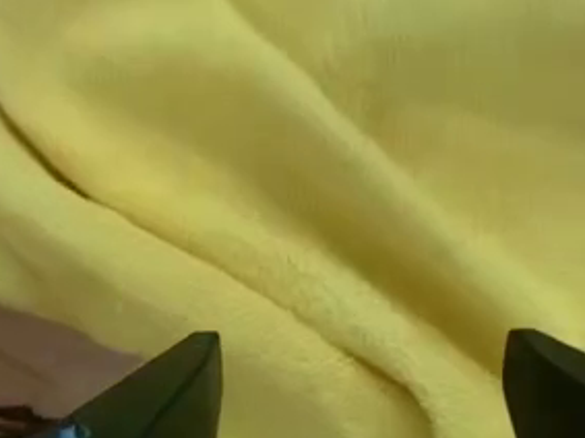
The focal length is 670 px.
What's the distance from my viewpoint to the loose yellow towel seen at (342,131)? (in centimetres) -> about 17.7 cm
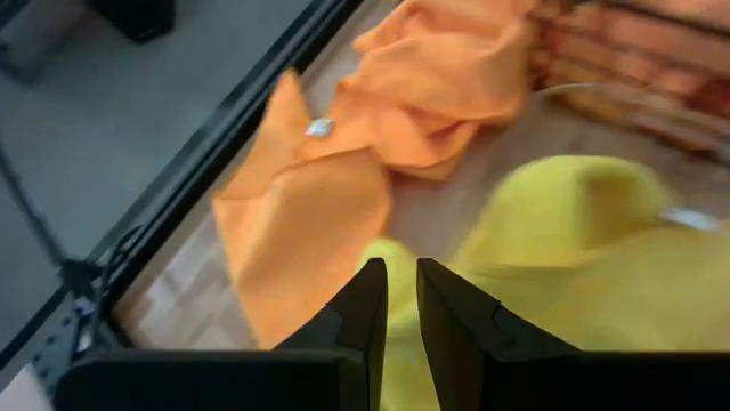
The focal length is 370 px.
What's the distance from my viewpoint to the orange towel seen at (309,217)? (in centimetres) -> about 29.0 cm
